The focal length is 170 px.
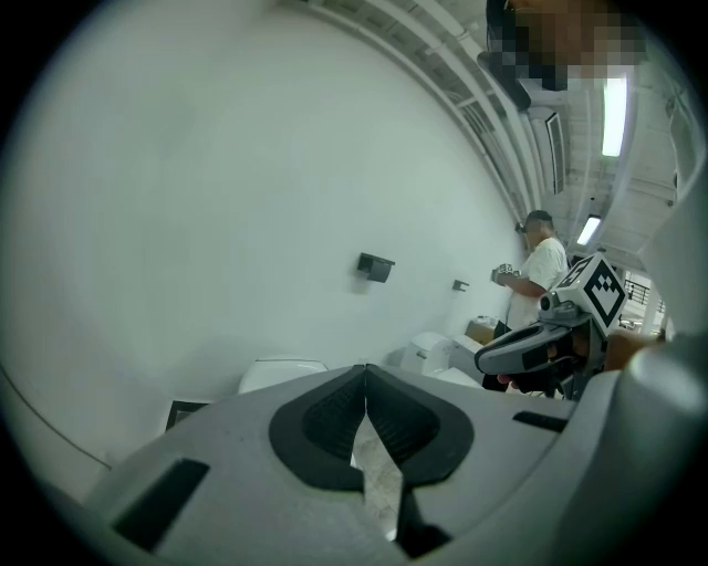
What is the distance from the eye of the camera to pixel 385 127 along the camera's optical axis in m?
0.75

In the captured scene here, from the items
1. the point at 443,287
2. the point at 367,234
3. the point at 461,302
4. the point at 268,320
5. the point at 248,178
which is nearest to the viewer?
the point at 248,178

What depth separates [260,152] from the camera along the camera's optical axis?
51.9 centimetres

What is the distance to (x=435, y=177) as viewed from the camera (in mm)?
1038

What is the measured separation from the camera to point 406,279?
114.4 cm

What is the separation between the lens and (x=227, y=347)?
2.156 feet

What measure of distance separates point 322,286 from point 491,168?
7.201 ft

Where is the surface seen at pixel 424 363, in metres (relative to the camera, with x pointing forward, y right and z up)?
(0.997, 0.419, -0.528)

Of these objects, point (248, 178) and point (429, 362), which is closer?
point (248, 178)

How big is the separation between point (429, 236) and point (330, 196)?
2.558ft

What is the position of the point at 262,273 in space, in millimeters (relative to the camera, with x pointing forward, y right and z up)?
(675, -427, 40)

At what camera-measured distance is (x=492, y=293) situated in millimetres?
2265

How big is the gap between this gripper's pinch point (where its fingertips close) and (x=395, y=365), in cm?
149.1

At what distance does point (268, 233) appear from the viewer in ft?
2.11

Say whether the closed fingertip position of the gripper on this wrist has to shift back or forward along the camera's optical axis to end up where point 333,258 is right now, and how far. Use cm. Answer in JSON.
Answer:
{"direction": "forward", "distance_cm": 72.2}

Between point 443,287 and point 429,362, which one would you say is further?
point 443,287

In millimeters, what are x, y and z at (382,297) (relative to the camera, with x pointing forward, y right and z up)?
(1076, 144, -99)

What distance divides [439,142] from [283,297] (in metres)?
1.51

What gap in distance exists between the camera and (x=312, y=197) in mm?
693

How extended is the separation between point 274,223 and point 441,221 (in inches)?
45.55

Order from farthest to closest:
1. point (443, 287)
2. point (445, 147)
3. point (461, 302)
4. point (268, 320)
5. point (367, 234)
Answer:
1. point (461, 302)
2. point (443, 287)
3. point (445, 147)
4. point (367, 234)
5. point (268, 320)

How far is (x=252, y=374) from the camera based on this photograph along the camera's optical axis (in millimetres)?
506

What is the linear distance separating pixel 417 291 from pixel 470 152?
1463 mm

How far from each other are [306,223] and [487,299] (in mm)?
2659

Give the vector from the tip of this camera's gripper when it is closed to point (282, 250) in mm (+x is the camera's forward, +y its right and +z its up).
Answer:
(584, -349, 196)

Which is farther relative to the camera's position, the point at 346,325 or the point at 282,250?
the point at 346,325

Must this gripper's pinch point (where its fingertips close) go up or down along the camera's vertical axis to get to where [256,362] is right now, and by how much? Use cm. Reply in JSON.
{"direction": "down", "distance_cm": 26.0}
